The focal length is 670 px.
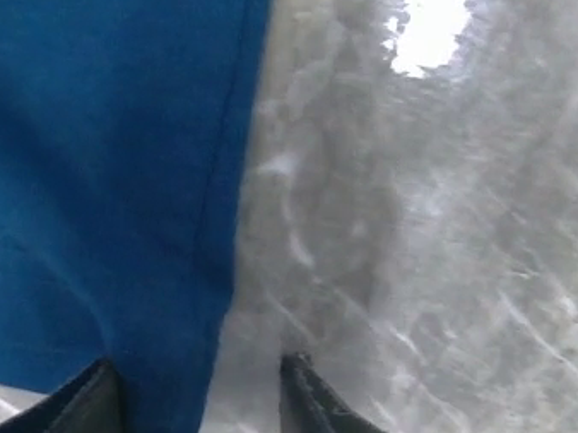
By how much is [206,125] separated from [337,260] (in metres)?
0.04

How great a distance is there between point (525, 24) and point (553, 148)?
0.02m

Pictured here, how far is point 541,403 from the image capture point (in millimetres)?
154

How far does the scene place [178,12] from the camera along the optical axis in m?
0.12

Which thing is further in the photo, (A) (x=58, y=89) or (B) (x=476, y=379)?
(B) (x=476, y=379)

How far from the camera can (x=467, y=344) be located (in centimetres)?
14.8

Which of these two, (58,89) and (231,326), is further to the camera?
(231,326)

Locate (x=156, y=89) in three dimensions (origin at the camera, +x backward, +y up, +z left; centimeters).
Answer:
(-12.2, 2.3, 2.4)

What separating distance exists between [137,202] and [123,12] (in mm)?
35

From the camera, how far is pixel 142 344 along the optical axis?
0.14 m

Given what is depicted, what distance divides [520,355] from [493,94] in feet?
0.19

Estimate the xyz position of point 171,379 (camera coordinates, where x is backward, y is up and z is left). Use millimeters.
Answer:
(-142, -36, 26)

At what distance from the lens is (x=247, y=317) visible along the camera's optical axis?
145 mm

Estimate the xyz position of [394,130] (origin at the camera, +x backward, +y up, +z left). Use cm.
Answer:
(-12.8, 1.5, -1.9)

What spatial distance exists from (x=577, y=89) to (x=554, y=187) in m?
0.02

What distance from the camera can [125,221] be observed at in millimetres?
131

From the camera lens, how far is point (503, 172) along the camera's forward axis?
0.13 m

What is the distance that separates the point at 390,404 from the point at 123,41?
98 millimetres

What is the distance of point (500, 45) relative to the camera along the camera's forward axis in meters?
0.12

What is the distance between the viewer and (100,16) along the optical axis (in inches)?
4.61
